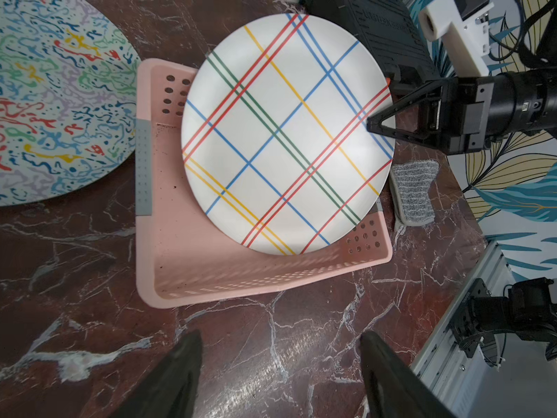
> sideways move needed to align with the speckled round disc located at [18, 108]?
left by 246 mm
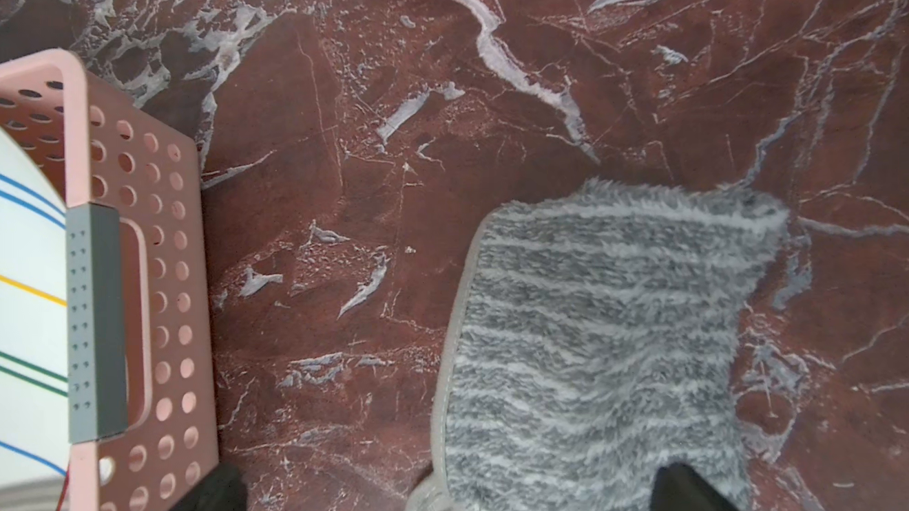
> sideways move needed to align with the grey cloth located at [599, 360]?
right by 53 mm
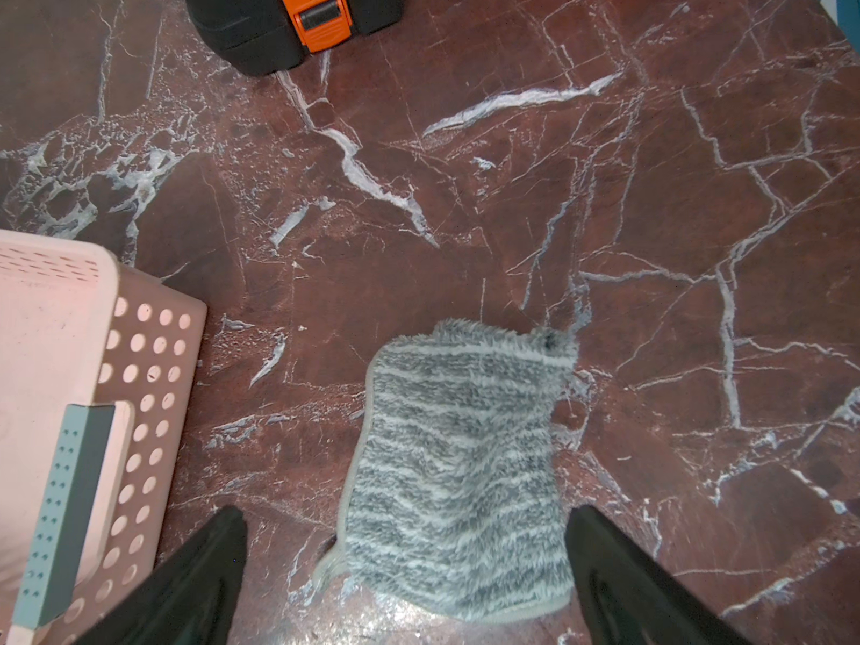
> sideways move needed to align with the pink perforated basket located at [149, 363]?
left by 135 mm
